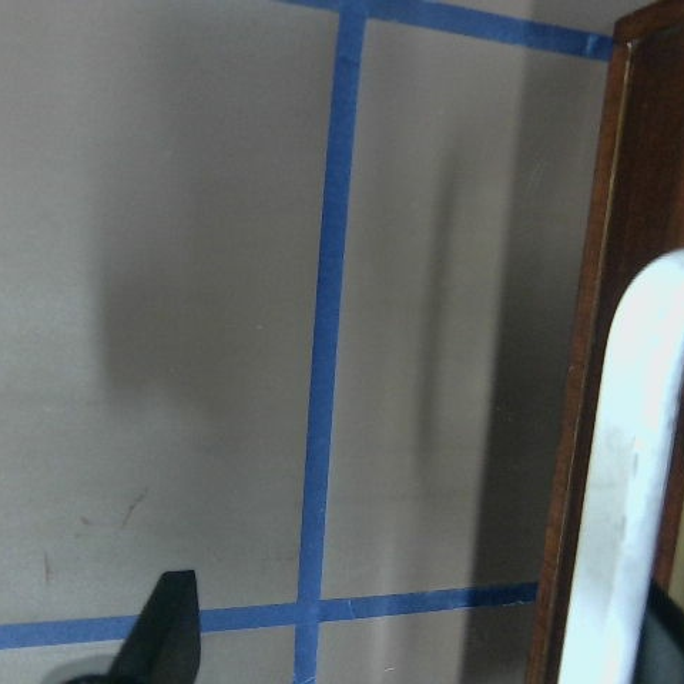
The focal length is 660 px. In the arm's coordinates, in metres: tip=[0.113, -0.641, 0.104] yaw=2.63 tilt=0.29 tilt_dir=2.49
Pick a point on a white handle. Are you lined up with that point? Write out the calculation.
White handle: at (639, 456)
Going straight down, the gripper lands at: (297, 449)
Offset right in the image ≈ 0.041 m
Offset up in the image ≈ 0.038 m
Image right, in the arm's axes = (cos(yaw), sin(yaw)) = (cos(2.63), sin(2.63)) = (-0.872, 0.490)
Image up, in the arm's axes = (-sin(yaw), cos(yaw)) = (-0.490, -0.872)
Move = offset right × image right + offset up × image up = 0.041 × (-0.872, 0.490) + 0.038 × (-0.490, -0.872) = (-0.054, -0.013) m
Target = tip + move = (0.113, -0.641) + (-0.054, -0.013) = (0.059, -0.654) m
Length of the move = √((-0.054)² + (-0.013)²) = 0.056 m
Lined up (within 0.02 m)? 0.056 ≥ 0.02, so no
